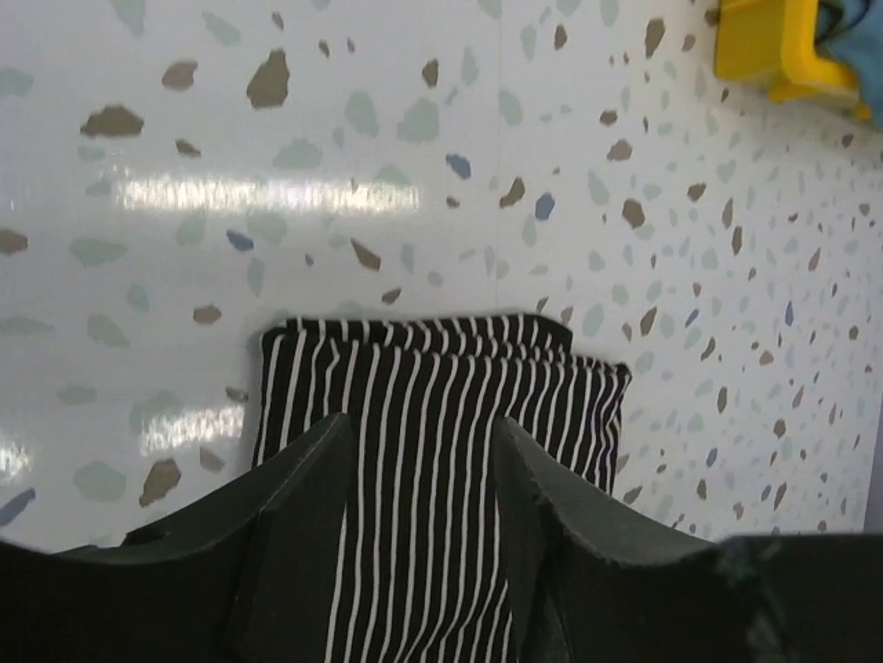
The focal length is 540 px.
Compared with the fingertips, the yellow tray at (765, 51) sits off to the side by 0.194 m right.
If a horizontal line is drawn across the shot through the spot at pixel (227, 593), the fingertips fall above it.
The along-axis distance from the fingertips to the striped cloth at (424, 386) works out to 0.065 m.
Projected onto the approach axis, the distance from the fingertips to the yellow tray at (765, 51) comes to 0.249 m.
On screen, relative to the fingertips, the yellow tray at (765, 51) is higher.
